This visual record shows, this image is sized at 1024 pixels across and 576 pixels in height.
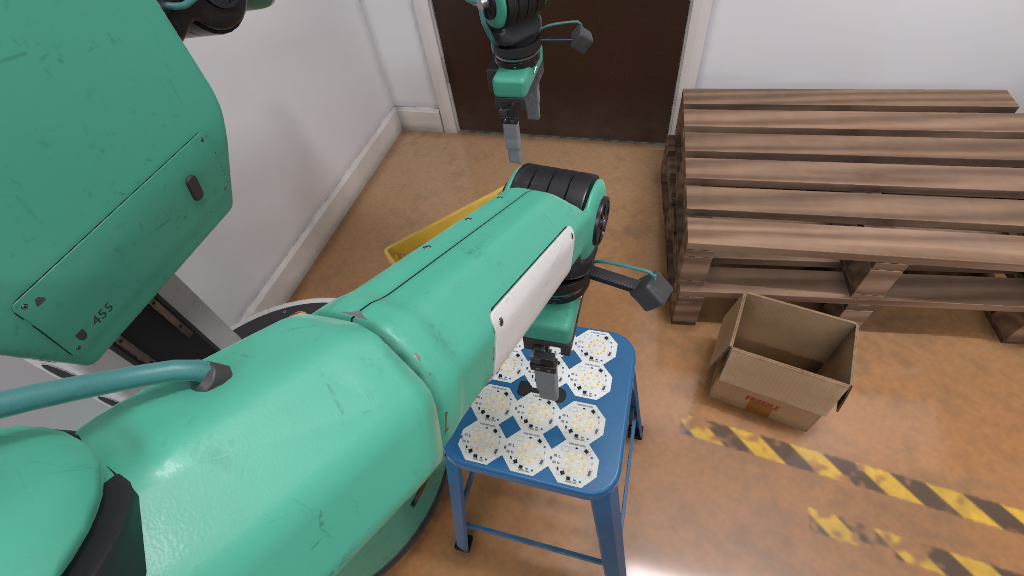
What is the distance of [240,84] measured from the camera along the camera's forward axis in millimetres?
1186

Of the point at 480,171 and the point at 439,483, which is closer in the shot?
the point at 439,483

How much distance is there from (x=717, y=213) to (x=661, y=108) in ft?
2.180

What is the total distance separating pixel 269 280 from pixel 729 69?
1.491 metres

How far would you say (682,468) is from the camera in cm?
102.6

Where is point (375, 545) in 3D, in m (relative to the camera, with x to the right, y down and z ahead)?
(-0.231, 0.436, 0.812)

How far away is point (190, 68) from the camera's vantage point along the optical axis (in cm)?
48.0

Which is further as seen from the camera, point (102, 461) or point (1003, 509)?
point (1003, 509)

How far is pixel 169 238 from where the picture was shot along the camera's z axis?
49.9 centimetres

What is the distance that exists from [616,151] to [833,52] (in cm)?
66.5

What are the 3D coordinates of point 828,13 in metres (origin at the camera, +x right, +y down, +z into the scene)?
(0.838, -0.727, 1.271)

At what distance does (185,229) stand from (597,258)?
108.1cm

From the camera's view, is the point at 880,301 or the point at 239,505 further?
the point at 880,301

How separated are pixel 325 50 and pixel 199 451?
1620 millimetres

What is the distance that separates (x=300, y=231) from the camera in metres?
1.471

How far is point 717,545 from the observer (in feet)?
3.056

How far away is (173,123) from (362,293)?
42.2 cm

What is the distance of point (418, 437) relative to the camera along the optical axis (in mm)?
163

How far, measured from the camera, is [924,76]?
4.352ft

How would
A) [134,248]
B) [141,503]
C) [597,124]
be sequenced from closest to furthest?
[141,503]
[134,248]
[597,124]

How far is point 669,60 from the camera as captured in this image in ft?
4.836

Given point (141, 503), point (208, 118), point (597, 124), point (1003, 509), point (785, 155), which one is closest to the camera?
point (141, 503)

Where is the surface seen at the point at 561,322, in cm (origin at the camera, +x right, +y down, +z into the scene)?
(4.5, 3.1, 43.3)
